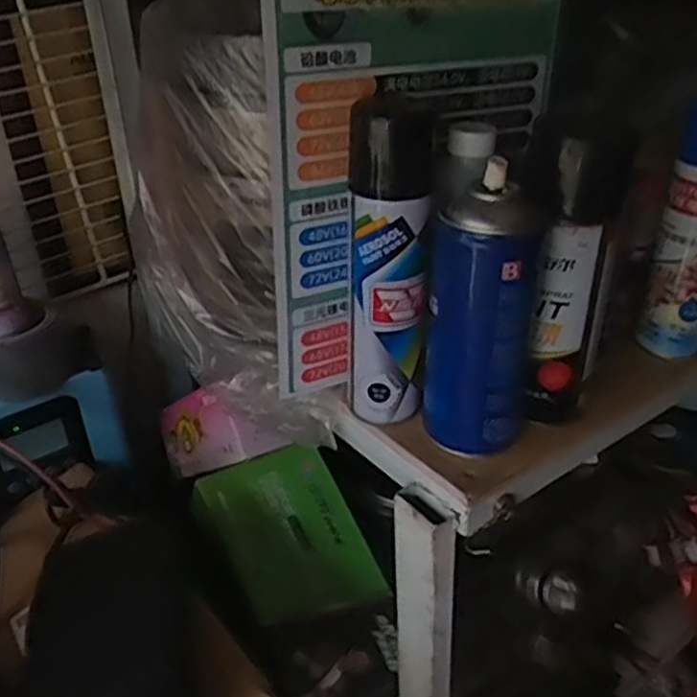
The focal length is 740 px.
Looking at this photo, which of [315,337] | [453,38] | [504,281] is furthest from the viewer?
[315,337]

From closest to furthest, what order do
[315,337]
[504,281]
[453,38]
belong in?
[504,281] < [453,38] < [315,337]

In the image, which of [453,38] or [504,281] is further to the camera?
[453,38]

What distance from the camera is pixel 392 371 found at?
1.615 ft

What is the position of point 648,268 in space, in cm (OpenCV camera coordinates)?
(23.4, -6.2, 57.4)

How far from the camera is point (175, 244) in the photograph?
0.57 m

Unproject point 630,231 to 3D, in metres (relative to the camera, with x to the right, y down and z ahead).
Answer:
(0.216, -0.090, 0.566)

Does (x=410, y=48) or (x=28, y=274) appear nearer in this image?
(x=410, y=48)

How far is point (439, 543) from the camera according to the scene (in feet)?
1.54

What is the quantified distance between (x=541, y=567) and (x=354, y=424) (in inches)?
12.49

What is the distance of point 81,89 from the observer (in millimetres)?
713

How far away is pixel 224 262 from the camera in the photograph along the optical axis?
527mm

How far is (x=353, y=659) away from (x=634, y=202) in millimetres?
423

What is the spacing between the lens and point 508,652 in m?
0.69

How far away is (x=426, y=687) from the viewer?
546 mm

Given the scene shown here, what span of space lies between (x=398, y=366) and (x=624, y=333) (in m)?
0.22

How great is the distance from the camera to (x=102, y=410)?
0.74 meters

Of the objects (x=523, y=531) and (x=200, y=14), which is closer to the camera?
(x=200, y=14)

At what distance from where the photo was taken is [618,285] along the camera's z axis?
1.888 feet

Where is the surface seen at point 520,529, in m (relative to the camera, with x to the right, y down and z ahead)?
(0.170, 0.179, 0.729)

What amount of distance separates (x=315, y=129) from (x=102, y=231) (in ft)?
1.31

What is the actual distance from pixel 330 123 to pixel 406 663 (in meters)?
0.40

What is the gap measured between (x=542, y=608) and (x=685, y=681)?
13.41 inches
